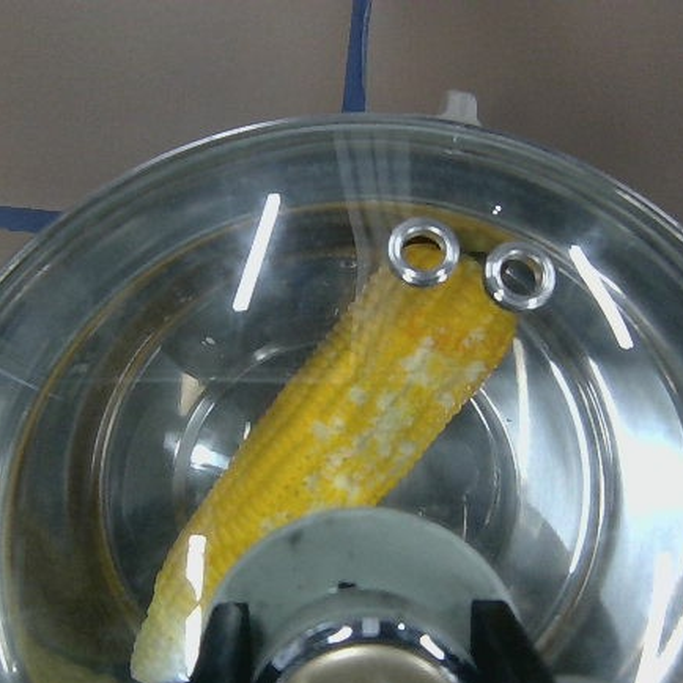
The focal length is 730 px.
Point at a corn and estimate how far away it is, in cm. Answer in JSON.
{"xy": [348, 441], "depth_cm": 22.8}
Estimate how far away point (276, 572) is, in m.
0.153
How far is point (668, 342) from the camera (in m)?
0.211
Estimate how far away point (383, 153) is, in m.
0.202
